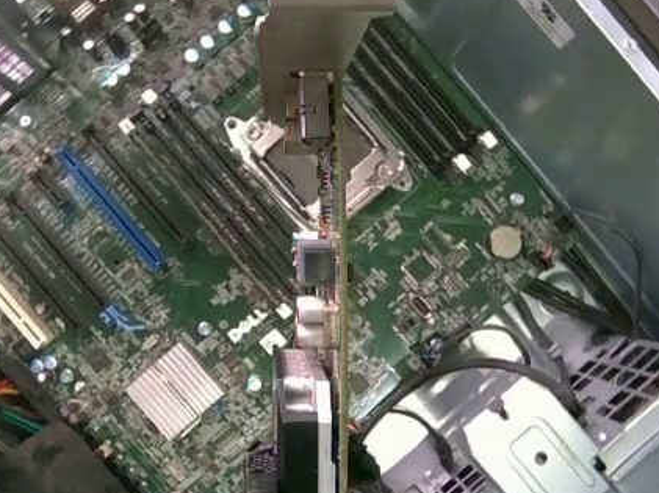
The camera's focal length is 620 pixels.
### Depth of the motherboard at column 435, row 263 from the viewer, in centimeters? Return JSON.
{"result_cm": 38.0}

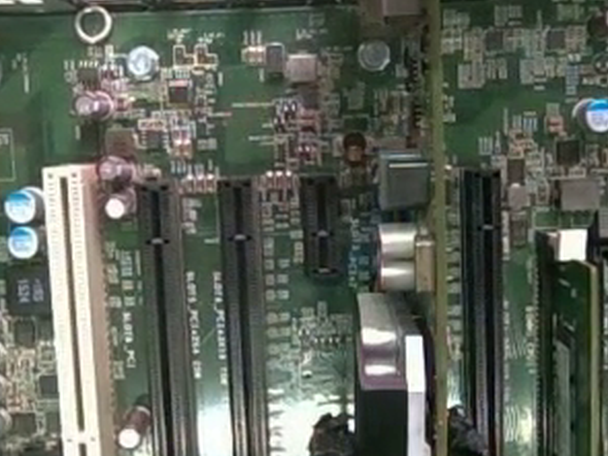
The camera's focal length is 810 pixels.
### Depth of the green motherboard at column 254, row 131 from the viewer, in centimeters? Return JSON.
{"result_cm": 20.7}

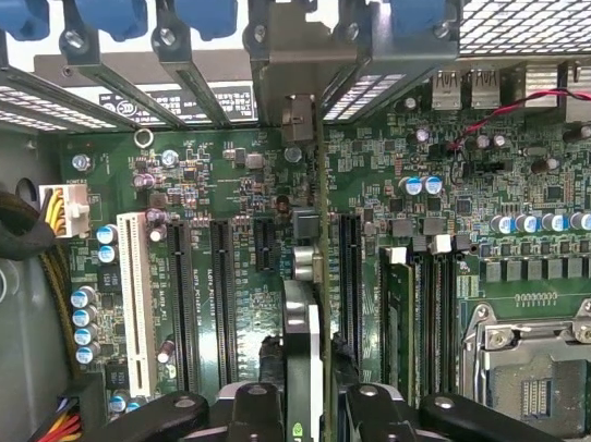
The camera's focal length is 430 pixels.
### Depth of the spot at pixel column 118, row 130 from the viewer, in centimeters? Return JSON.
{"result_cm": 19.4}

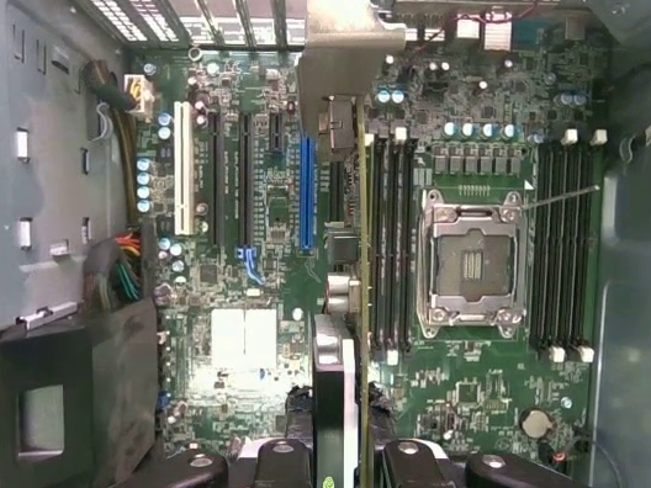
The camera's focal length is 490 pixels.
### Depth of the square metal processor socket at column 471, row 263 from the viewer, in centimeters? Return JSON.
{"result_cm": 33.9}

